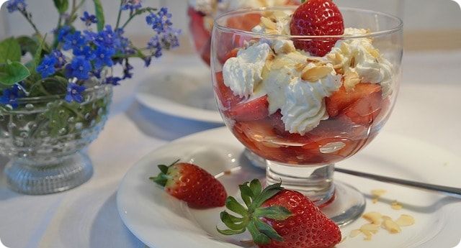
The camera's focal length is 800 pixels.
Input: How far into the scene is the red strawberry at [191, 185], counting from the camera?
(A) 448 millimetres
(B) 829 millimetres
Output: A
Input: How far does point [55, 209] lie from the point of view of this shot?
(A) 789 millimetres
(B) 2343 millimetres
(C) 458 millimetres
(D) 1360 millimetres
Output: C
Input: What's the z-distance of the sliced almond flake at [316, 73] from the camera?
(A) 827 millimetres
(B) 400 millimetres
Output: B
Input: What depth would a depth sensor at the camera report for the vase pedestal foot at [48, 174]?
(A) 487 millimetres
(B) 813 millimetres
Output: A
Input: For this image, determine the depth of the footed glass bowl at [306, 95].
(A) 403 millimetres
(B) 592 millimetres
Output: A
